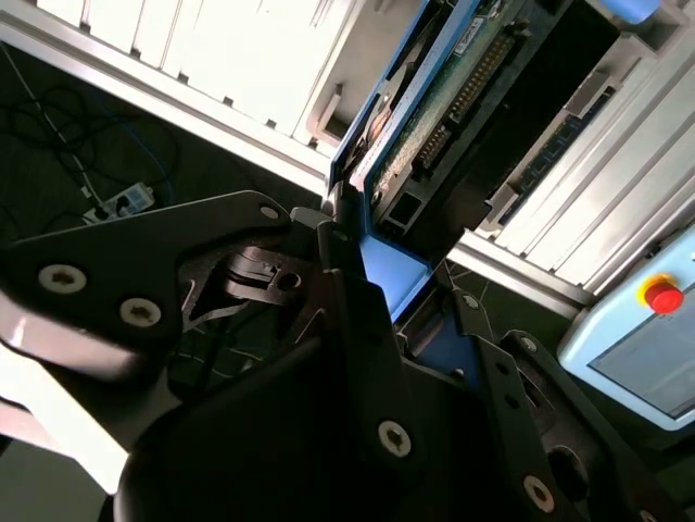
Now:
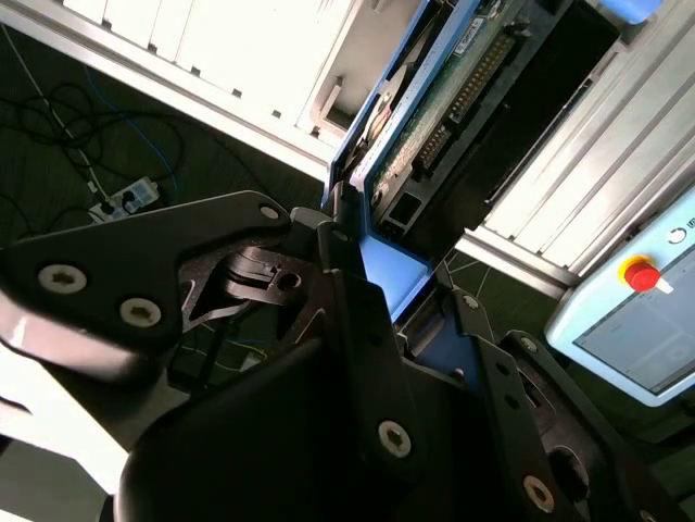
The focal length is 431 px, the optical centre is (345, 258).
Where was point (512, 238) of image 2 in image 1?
[523, 255]
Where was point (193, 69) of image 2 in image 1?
[181, 75]
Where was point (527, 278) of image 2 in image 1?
[538, 297]
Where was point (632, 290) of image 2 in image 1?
[652, 311]
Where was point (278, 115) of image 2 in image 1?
[273, 125]
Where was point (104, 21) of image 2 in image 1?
[83, 23]
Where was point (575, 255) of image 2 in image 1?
[590, 272]
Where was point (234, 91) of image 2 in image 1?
[224, 100]
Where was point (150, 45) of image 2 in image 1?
[133, 49]
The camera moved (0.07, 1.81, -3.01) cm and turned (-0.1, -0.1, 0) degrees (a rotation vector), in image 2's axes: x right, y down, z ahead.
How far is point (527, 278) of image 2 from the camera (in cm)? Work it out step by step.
Match in image 1: (538, 297)
Lens distortion: small
Without the rotation = (538, 297) rotated by (0.1, 0.1, 0) degrees = (539, 296)
Parallax in y = 296 - 278 = 18 px
Pixels from centre = 296 - 258 = 38 px
Depth = (focal length · move down - pixels from centre · move ahead) / parallax = (431 · 1.81 - 38 · (-3.01)) / 18 = (780.11 - (-114.38)) / 18 = 894.49 / 18 = 49.7 cm
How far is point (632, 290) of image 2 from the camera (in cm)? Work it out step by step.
Match in image 1: (652, 311)
Lens distortion: small
Without the rotation = (652, 311) rotated by (0.1, 0.1, 0) degrees = (653, 310)
Parallax in x = 653 - 632 = 21 px
Pixels from centre = 653 - 345 = 308 px
Depth = (focal length · move right - pixels from centre · move ahead) / parallax = (431 · 0.07 - 308 · (-3.01)) / 21 = (30.17 - (-927.08)) / 21 = 957.25 / 21 = 45.6 cm
